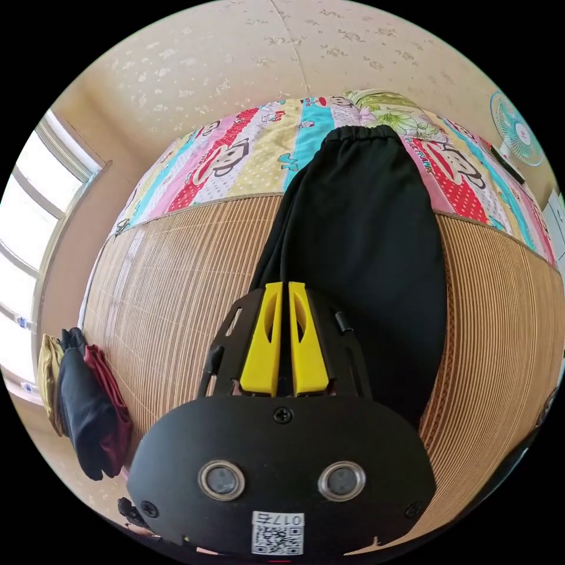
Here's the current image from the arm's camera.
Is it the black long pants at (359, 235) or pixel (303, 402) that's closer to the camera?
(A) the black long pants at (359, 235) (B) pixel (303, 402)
B
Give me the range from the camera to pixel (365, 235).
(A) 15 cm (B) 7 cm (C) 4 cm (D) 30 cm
A
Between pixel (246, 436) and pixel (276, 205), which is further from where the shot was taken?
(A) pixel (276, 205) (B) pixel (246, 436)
A
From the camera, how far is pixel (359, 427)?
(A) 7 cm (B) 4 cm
B
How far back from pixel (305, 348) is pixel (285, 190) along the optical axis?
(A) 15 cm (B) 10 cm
A
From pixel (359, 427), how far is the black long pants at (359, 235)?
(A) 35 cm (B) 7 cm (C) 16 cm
C
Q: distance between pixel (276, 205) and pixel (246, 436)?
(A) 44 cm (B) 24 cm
B
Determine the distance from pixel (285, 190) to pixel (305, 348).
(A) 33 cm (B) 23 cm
B
